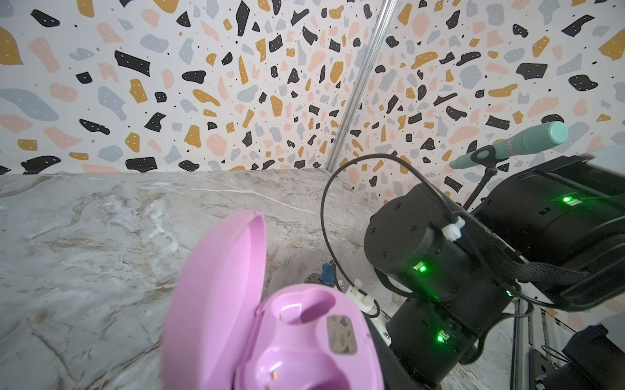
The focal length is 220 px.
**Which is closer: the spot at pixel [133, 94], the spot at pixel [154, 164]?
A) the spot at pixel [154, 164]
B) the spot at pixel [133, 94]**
B) the spot at pixel [133, 94]

